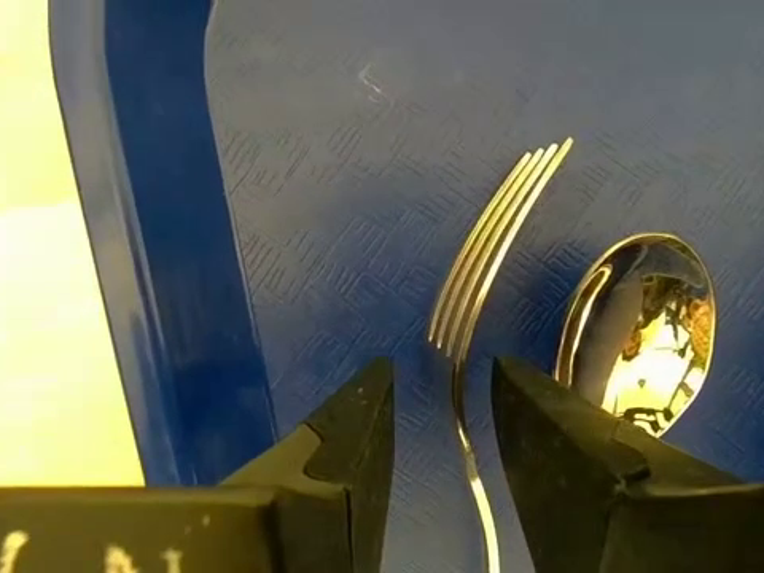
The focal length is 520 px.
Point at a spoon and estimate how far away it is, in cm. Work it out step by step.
Location: (640, 317)
Opposite edges: (577, 291), (711, 358)
Size in the image = √((711 - 577)² + (358 - 291)²) = 150 px
True size ≈ 3.0 cm
Distance = focal length × true size / size in the image = 520 × 3.0 / 150 = 10.4 cm
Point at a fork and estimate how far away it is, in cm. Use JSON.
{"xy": [489, 241], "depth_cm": 12.0}
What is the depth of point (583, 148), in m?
0.119
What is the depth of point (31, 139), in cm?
11.2
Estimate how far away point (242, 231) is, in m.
0.117
